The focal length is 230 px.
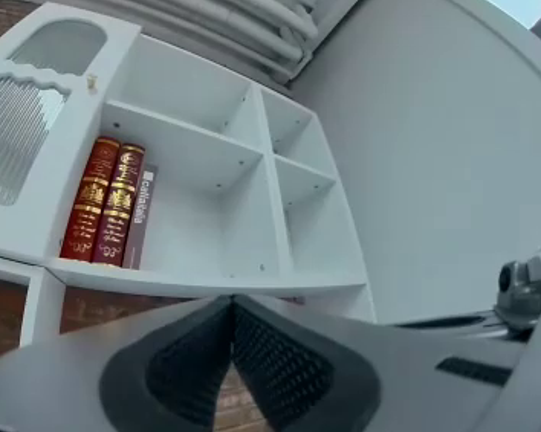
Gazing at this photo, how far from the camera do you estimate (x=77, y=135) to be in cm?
26.6

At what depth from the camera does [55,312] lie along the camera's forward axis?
0.972 ft

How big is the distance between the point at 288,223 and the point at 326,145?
1.030ft

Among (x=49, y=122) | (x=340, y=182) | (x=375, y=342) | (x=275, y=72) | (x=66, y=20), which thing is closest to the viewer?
(x=375, y=342)

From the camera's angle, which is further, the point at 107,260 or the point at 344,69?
the point at 344,69

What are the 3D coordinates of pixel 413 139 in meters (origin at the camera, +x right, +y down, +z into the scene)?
(0.602, -0.295, 0.876)

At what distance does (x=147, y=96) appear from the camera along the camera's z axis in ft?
2.081

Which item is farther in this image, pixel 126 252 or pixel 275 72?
pixel 275 72

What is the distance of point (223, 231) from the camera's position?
26.32 inches

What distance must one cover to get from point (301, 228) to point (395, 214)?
412mm

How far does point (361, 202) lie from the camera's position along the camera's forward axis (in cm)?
104.8

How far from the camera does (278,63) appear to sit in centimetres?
123.7

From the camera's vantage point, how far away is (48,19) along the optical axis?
271 millimetres

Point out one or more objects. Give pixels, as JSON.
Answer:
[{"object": "cabinet door", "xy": [6, 135]}]

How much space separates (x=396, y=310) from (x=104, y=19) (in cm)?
135.5

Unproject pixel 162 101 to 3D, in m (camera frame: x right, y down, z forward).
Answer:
(-0.363, -0.392, 0.668)

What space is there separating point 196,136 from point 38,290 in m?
0.407

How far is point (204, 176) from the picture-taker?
1.993 feet
